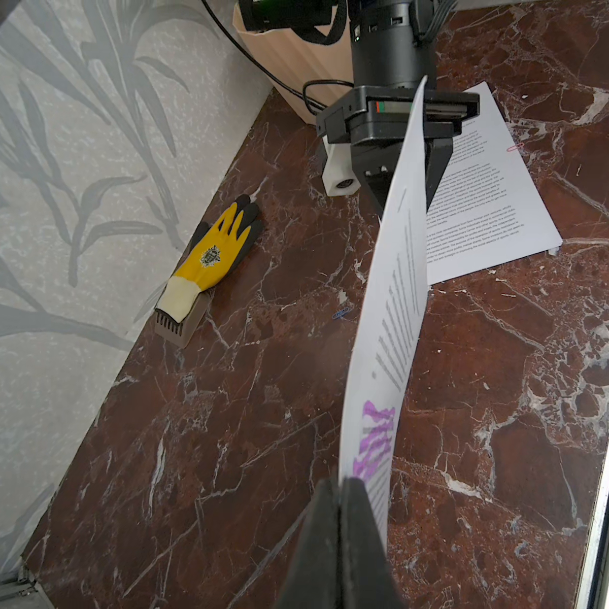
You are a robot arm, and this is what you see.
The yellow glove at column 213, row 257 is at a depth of 0.602 metres.
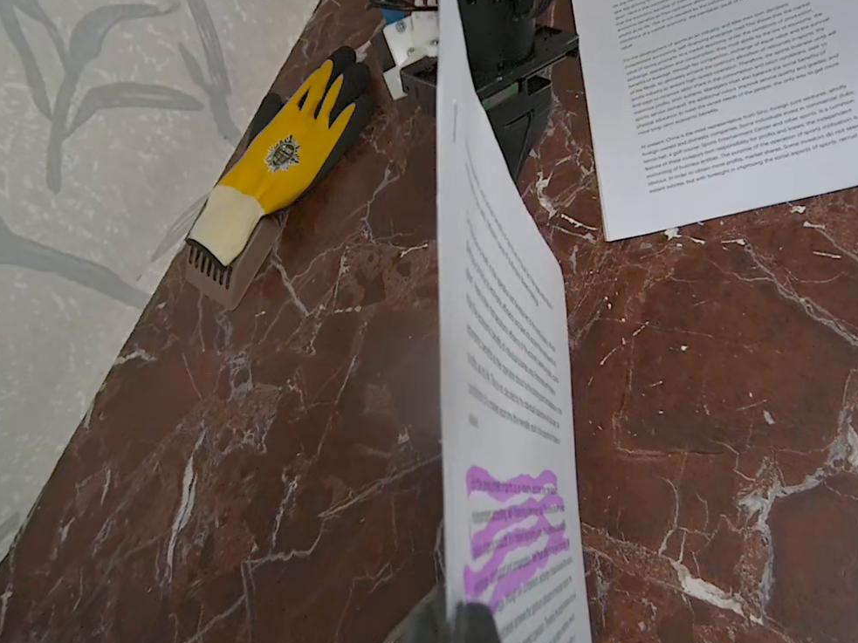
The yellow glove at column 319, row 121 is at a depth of 0.595 metres.
